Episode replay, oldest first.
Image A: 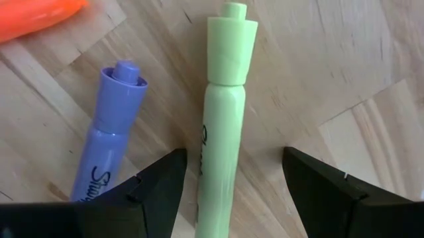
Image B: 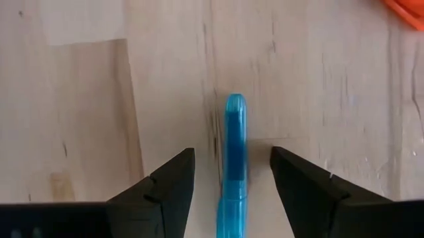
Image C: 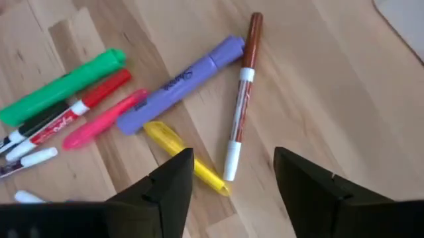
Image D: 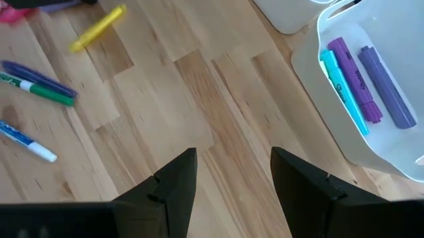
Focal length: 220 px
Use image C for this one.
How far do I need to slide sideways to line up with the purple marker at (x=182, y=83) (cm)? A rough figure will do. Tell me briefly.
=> 4 centimeters to the left, approximately.
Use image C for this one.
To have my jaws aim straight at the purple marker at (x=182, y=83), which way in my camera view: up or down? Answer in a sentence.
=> Move the hand up.
